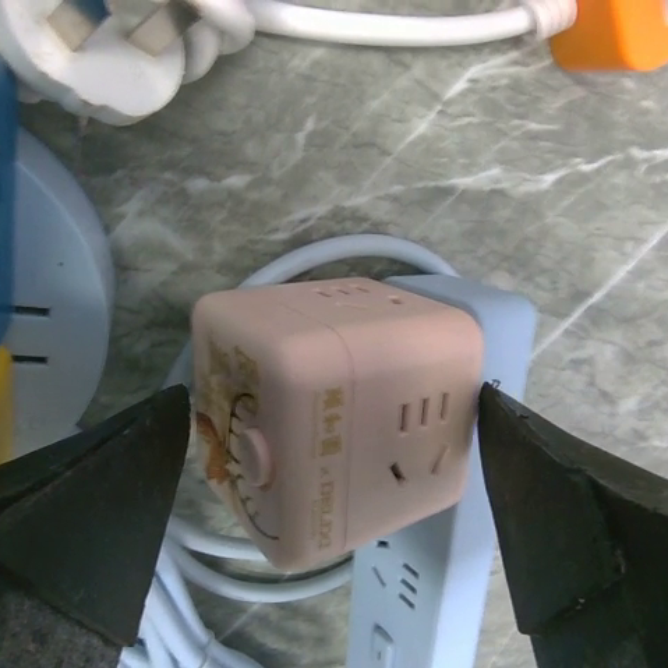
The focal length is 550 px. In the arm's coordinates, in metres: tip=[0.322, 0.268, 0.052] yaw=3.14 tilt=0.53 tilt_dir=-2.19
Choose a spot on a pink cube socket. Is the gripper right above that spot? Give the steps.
Pink cube socket: at (332, 419)
Spot straight below the gripper: (329, 400)
Offset right in the picture ≈ -0.008 m
Offset up in the picture ≈ 0.017 m (measured in the arm's xy plane; from this camera angle, the point appears below the landing spot)
Picture right, in the arm's axes = (cos(yaw), sin(yaw)) = (cos(3.14), sin(3.14)) = (-1.000, 0.002)
Picture up, in the arm's axes = (-sin(yaw), cos(yaw)) = (-0.002, -1.000)
Move = offset right × picture right + offset up × picture up = -0.008 × (-1.000, 0.002) + 0.017 × (-0.002, -1.000) = (0.008, -0.017) m
Goal = tip + move = (0.322, 0.268) + (0.008, -0.017) = (0.330, 0.251) m
Distance to move = √(0.008² + (-0.017)²) = 0.019 m
Lined up (within 0.02 m)? 0.019 < 0.02, so yes
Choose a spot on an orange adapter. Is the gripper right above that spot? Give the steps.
Orange adapter: at (632, 35)
Spot straight below the gripper: (329, 400)
Offset right in the picture ≈ 0.089 m
Offset up in the picture ≈ 0.089 m
Picture right, in the arm's axes = (cos(yaw), sin(yaw)) = (cos(3.14), sin(3.14)) = (-1.000, 0.002)
Picture up, in the arm's axes = (-sin(yaw), cos(yaw)) = (-0.002, -1.000)
Move = offset right × picture right + offset up × picture up = 0.089 × (-1.000, 0.002) + 0.089 × (-0.002, -1.000) = (-0.089, -0.089) m
Goal = tip + move = (0.322, 0.268) + (-0.089, -0.089) = (0.233, 0.179) m
Distance to move = √((-0.089)² + (-0.089)²) = 0.126 m
Lined up (within 0.02 m)? 0.126 ≥ 0.02, so no
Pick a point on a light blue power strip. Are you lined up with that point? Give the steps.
Light blue power strip: at (451, 614)
Spot straight below the gripper: (329, 400)
Offset right in the picture ≈ 0.033 m
Offset up in the picture ≈ -0.075 m
Picture right, in the arm's axes = (cos(yaw), sin(yaw)) = (cos(3.14), sin(3.14)) = (-1.000, 0.002)
Picture up, in the arm's axes = (-sin(yaw), cos(yaw)) = (-0.002, -1.000)
Move = offset right × picture right + offset up × picture up = 0.033 × (-1.000, 0.002) + (-0.075) × (-0.002, -1.000) = (-0.033, 0.075) m
Goal = tip + move = (0.322, 0.268) + (-0.033, 0.075) = (0.289, 0.343) m
Distance to move = √((-0.033)² + 0.075²) = 0.082 m
Lined up (within 0.02 m)? 0.082 ≥ 0.02, so no
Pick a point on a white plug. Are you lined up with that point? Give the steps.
White plug: at (123, 49)
Spot straight below the gripper: (329, 400)
Offset right in the picture ≈ -0.038 m
Offset up in the picture ≈ 0.085 m
Picture right, in the arm's axes = (cos(yaw), sin(yaw)) = (cos(3.14), sin(3.14)) = (-1.000, 0.002)
Picture up, in the arm's axes = (-sin(yaw), cos(yaw)) = (-0.002, -1.000)
Move = offset right × picture right + offset up × picture up = -0.038 × (-1.000, 0.002) + 0.085 × (-0.002, -1.000) = (0.038, -0.085) m
Goal = tip + move = (0.322, 0.268) + (0.038, -0.085) = (0.360, 0.183) m
Distance to move = √(0.038² + (-0.085)²) = 0.093 m
Lined up (within 0.02 m)? 0.093 ≥ 0.02, so no
